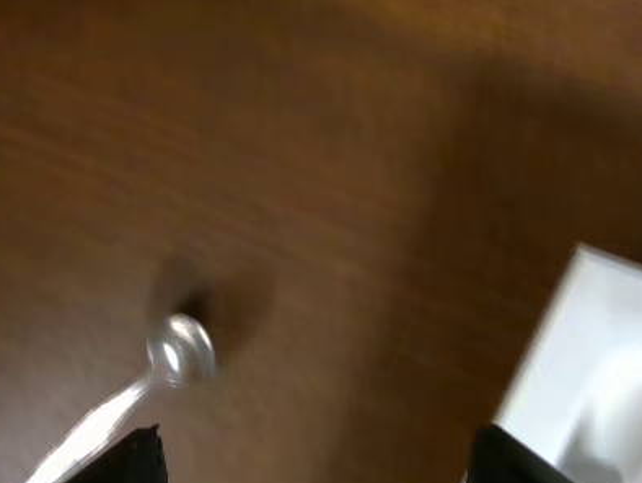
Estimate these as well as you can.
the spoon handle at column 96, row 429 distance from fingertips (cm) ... 15.4
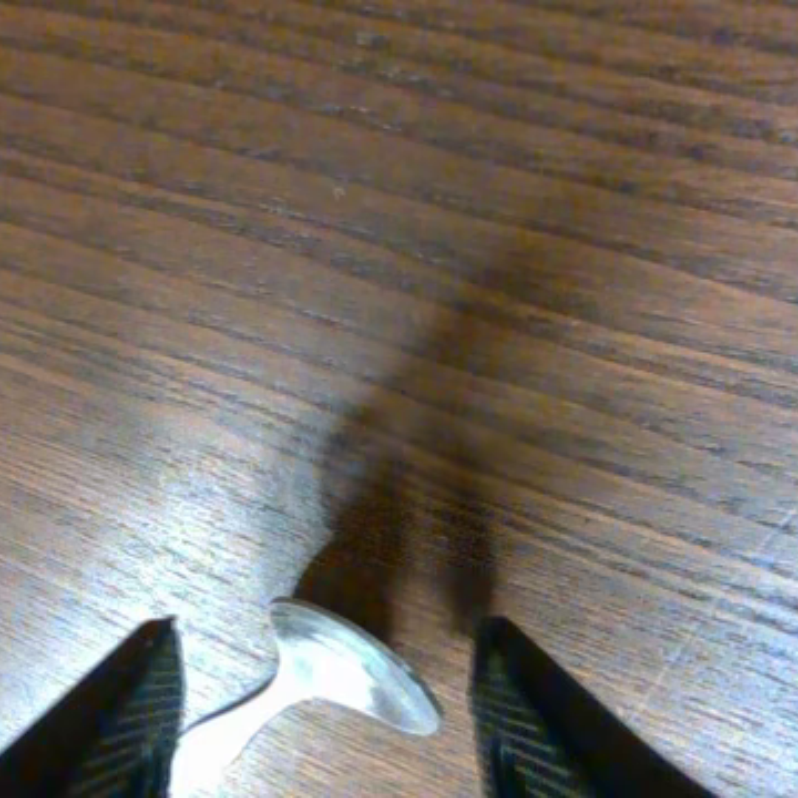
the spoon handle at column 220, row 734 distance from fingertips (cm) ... 5.4
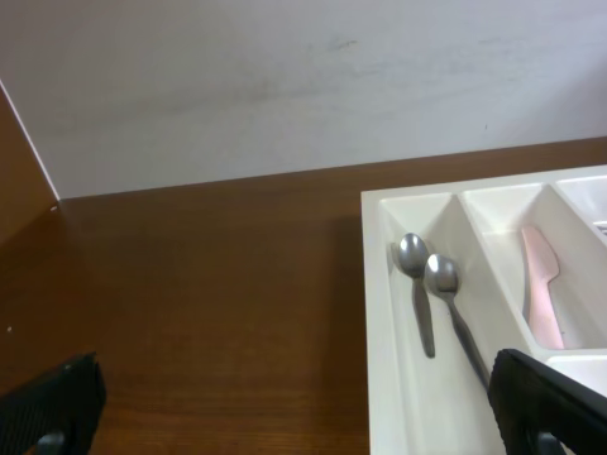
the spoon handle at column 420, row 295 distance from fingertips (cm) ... 27.9
